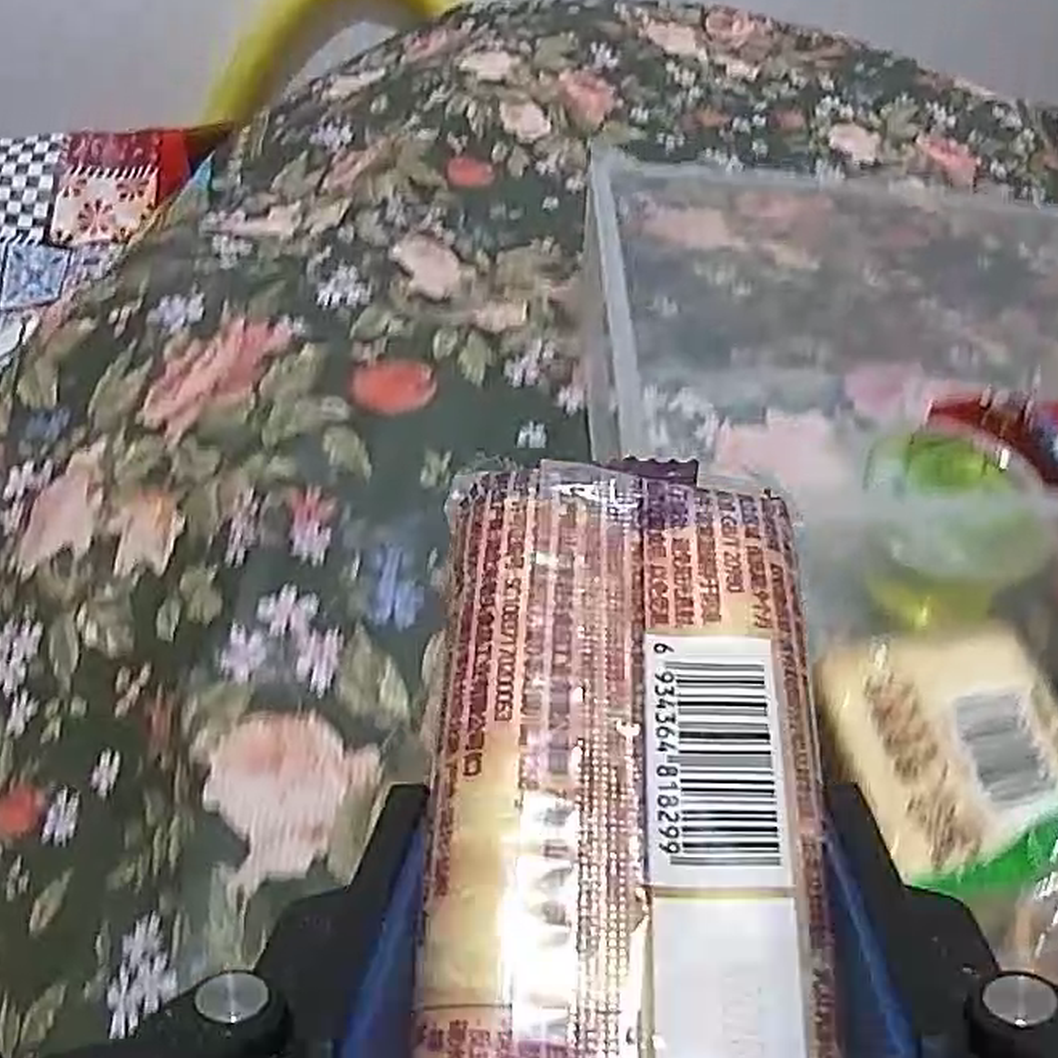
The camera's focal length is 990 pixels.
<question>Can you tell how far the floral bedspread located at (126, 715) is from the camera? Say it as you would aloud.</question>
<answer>Twenty-five centimetres.</answer>
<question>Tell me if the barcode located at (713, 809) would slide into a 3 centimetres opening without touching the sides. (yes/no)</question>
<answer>Yes.</answer>
